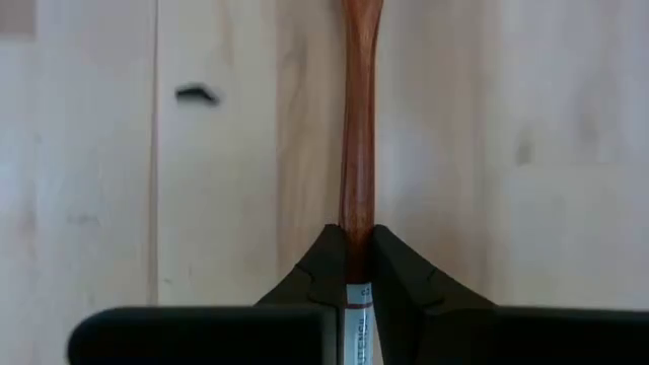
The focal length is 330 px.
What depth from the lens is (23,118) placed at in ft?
0.379

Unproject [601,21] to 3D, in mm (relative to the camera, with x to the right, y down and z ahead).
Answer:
(105, -62, 124)

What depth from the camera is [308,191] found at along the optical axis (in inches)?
4.68

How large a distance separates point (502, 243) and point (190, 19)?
140 millimetres

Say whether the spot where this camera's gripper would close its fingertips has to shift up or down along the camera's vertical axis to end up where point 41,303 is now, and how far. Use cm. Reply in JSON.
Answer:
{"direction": "down", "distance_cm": 2.3}

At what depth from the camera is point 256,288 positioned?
11.8 cm

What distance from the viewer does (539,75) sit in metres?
0.123

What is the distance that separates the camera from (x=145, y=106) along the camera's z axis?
117 millimetres

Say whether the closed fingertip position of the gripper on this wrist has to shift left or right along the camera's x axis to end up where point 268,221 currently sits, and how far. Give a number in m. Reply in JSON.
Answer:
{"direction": "left", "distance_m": 0.031}

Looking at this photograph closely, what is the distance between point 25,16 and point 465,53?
15.9cm

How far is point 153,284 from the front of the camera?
116mm

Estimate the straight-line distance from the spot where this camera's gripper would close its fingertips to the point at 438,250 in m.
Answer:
0.033

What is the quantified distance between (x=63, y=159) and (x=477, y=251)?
15.2 cm

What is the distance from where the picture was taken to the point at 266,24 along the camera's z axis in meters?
0.119

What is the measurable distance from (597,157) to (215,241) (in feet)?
0.476

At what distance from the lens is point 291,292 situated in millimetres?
63

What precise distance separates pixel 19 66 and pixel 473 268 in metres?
0.178

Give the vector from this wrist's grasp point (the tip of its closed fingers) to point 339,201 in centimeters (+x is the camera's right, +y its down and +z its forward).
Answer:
(-0.6, -1.3, 0.2)

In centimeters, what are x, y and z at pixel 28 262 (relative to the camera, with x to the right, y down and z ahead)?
(-10.4, 2.7, 11.5)

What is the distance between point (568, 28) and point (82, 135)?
183 mm

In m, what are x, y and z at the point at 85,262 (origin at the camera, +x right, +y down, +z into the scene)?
(-0.084, 0.027, 0.115)

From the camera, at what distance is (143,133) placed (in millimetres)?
117
